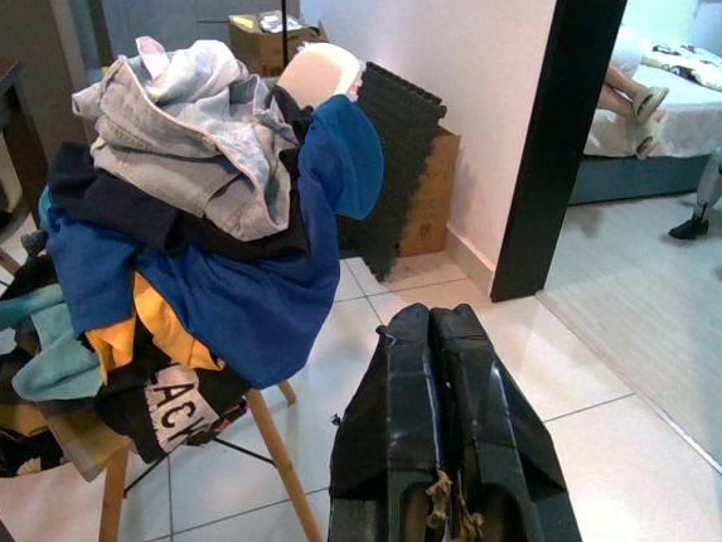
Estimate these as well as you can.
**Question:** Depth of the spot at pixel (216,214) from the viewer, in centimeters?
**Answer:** 53 cm

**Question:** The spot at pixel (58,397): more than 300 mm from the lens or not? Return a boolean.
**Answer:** True

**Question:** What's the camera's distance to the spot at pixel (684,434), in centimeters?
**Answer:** 117 cm

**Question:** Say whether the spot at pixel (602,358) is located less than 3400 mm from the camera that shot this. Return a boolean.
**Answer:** True

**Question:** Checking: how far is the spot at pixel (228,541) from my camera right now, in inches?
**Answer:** 37 in

